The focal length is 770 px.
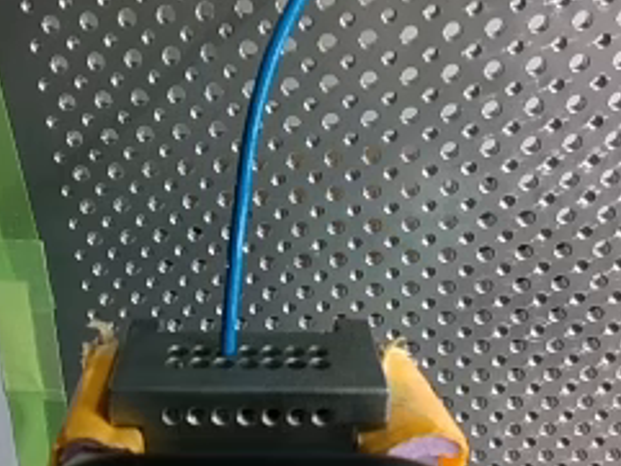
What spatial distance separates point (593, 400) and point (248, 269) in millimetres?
221

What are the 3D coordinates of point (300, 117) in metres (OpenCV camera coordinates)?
(-0.006, -0.061, 0.410)

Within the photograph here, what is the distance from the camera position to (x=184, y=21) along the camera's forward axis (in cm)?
39.1

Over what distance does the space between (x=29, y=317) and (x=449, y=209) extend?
0.259 metres

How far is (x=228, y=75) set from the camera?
15.88 inches

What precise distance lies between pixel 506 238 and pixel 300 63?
0.148 metres

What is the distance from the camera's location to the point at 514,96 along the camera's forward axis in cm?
40.4

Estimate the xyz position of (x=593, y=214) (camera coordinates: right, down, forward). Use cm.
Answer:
(14.9, -0.9, 42.9)

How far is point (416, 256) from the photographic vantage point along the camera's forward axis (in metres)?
0.445

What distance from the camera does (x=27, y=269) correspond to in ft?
1.480

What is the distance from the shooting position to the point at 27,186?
0.429 m

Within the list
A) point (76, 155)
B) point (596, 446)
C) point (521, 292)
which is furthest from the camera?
point (596, 446)

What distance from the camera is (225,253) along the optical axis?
1.455 ft

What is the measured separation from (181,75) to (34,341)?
196 millimetres

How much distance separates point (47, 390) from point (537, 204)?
0.318m

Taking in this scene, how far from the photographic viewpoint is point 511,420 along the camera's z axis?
1.589ft

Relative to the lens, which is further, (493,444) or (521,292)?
(493,444)

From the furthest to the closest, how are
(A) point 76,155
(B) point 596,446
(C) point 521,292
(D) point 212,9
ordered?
(B) point 596,446
(C) point 521,292
(A) point 76,155
(D) point 212,9

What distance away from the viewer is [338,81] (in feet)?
1.323

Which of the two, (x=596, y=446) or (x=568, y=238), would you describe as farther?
(x=596, y=446)

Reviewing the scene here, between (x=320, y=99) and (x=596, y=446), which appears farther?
(x=596, y=446)

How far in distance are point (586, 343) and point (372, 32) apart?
0.219 metres

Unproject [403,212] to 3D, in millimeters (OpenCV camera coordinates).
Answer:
(50, -11, 431)
